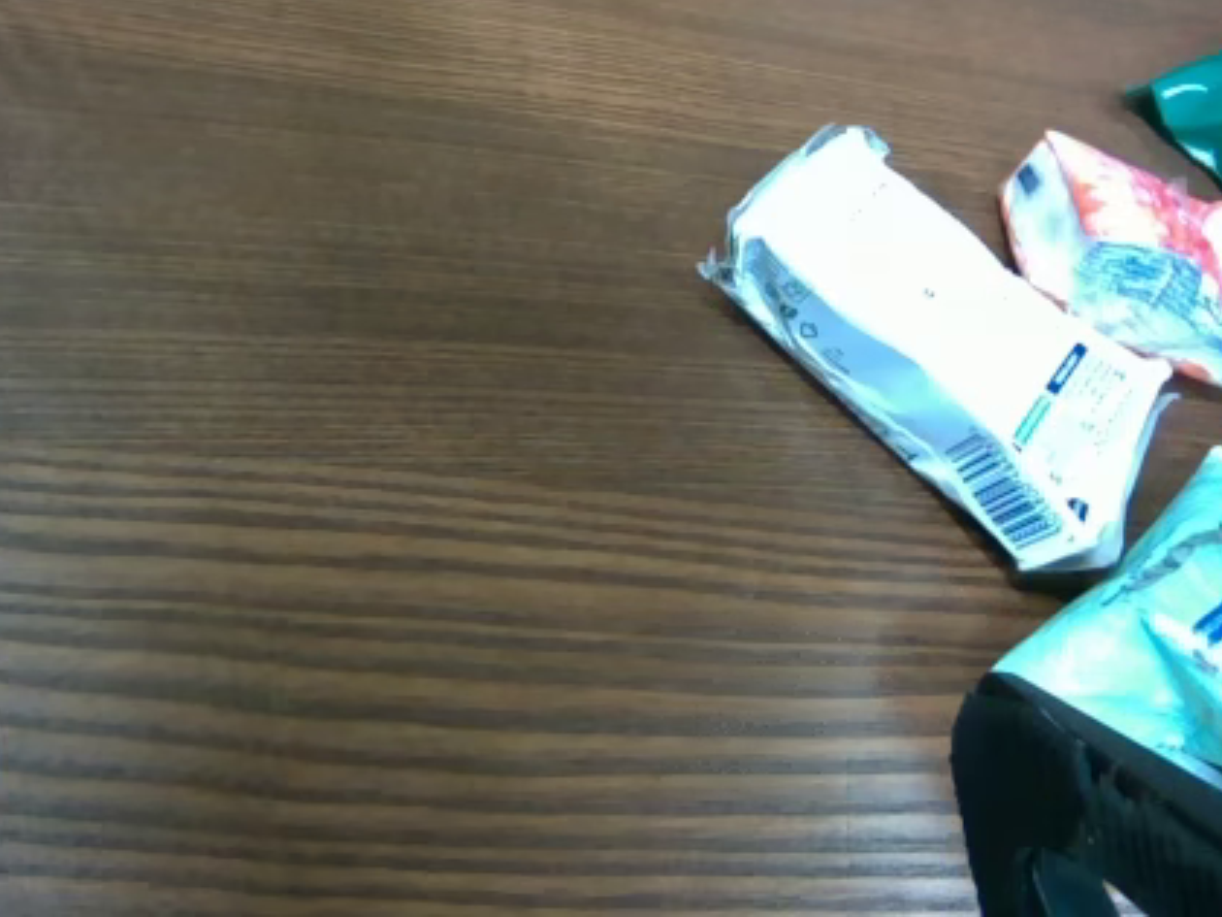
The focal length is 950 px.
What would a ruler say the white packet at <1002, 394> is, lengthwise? 11.9 cm
